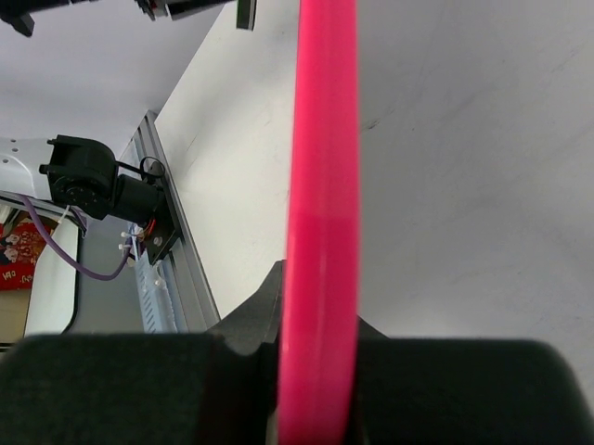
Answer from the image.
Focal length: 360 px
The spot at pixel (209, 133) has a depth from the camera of 522 millimetres.
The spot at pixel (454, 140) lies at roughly 246 millimetres from the camera.
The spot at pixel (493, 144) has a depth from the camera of 227 millimetres.
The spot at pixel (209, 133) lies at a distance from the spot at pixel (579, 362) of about 482 millimetres.
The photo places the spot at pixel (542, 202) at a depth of 197 millimetres.
